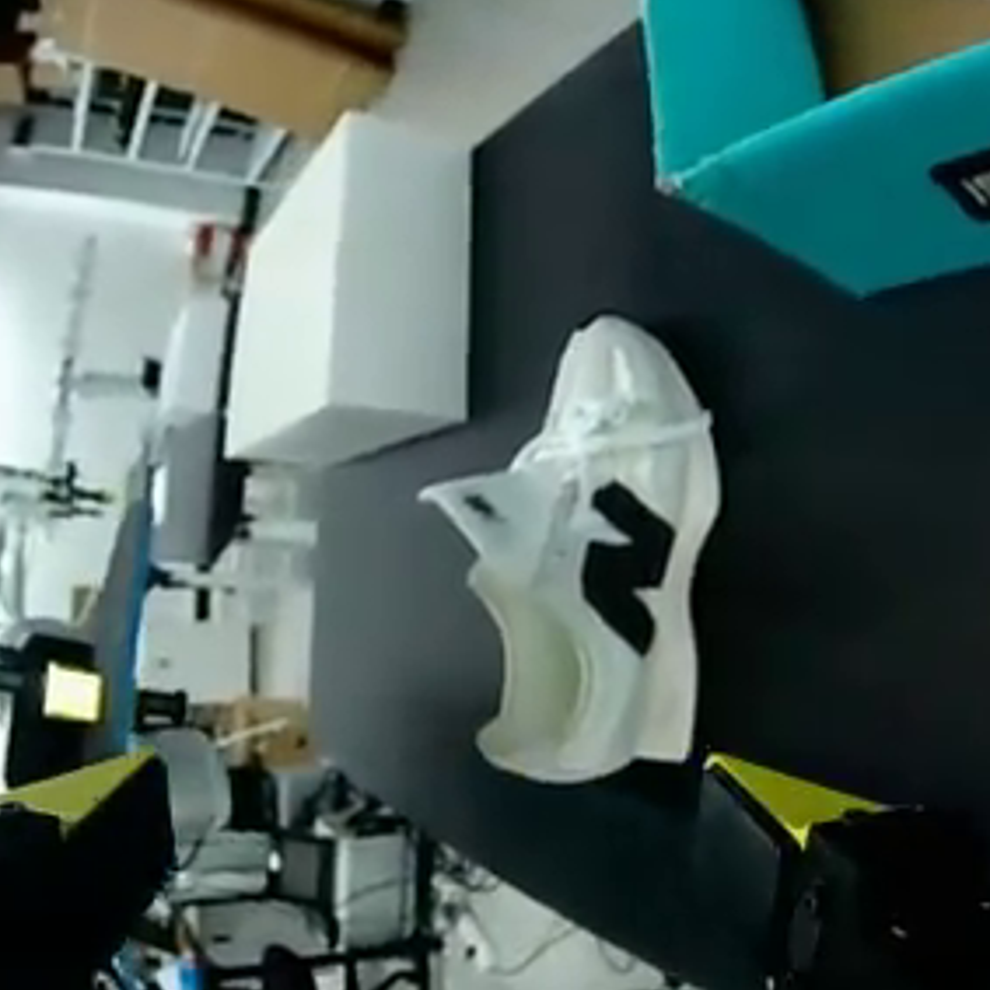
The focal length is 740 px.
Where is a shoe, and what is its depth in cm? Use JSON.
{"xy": [585, 536], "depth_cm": 40.6}
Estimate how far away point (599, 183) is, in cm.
53.9
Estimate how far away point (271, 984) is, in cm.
209.1
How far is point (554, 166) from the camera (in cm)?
59.2
